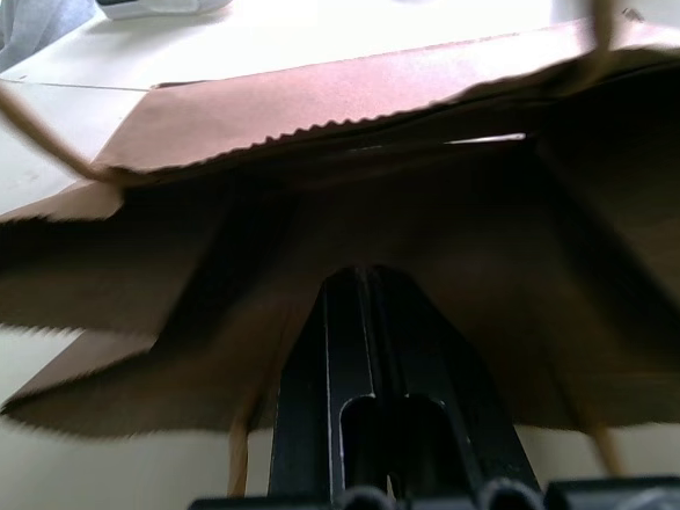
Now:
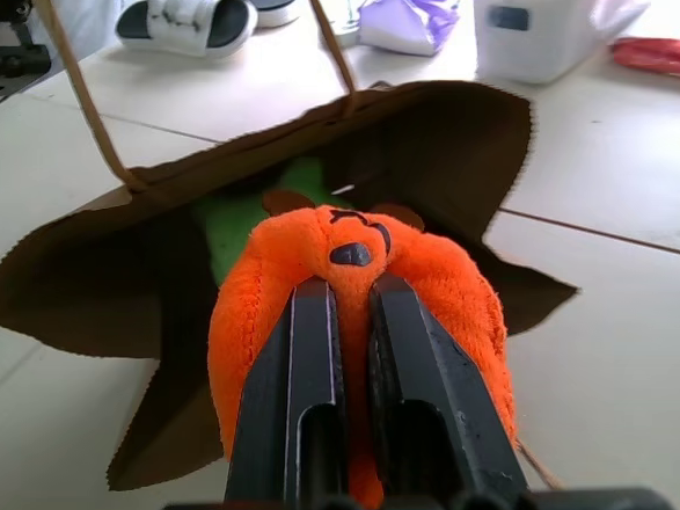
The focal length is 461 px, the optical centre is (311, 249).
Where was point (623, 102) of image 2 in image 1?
out of view
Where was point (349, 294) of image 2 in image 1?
moved
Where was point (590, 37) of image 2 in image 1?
out of view
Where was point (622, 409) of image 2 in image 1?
out of view
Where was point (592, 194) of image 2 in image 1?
out of view
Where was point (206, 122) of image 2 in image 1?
[204, 75]
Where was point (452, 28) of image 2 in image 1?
out of view
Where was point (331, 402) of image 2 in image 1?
on the gripper
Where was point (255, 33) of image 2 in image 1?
out of view
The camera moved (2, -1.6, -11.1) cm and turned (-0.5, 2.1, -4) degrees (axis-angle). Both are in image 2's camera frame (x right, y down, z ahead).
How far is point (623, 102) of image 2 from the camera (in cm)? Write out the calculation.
Same point in image 1: out of view, so can't triangulate
Estimated depth ≈ 34.6 cm
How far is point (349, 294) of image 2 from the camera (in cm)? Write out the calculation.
Same point in image 1: it moved, so can't triangulate
Estimated depth ≈ 9.5 cm
